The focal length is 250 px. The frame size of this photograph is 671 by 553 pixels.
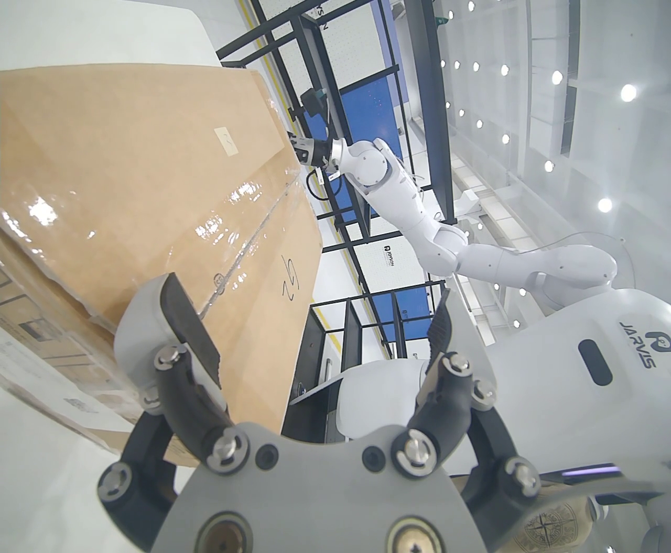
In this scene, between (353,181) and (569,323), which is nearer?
(569,323)

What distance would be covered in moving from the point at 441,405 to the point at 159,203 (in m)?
0.139

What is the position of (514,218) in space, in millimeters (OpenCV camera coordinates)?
(3175, -1021, 3983)

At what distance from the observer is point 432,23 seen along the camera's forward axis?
1.946 feet

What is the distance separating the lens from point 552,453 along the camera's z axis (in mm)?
320

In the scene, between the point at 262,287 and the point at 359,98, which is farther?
the point at 359,98

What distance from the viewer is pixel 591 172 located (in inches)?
121.23

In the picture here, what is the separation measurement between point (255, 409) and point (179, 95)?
201 millimetres

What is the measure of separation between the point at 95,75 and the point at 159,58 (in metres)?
0.372

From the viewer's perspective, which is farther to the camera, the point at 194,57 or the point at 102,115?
the point at 194,57

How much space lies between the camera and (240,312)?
6.60 inches

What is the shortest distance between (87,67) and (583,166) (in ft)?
16.580

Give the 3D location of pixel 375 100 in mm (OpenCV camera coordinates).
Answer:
(557, -1860, 2515)

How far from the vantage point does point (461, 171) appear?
494.3 centimetres

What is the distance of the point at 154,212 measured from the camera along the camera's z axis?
0.112 metres

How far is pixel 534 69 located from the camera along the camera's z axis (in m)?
3.504

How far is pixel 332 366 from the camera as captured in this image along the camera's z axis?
2.257m
